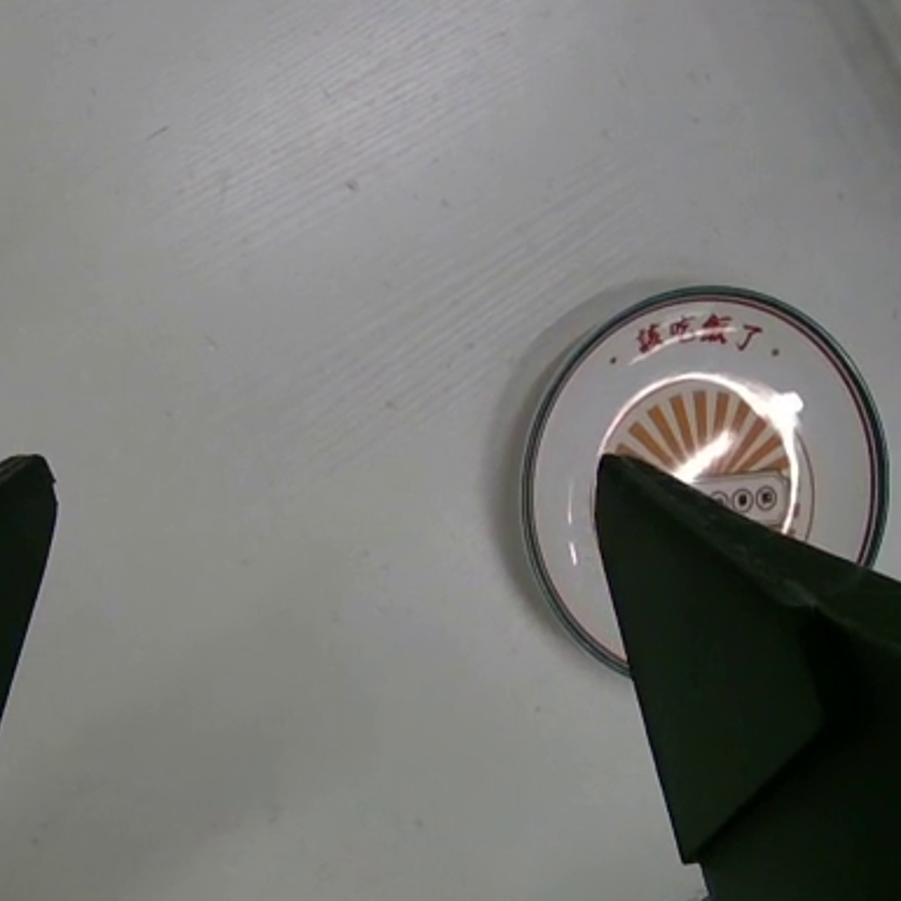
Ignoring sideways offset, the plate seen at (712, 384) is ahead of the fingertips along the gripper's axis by 7 inches.
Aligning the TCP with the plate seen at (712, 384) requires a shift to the right.
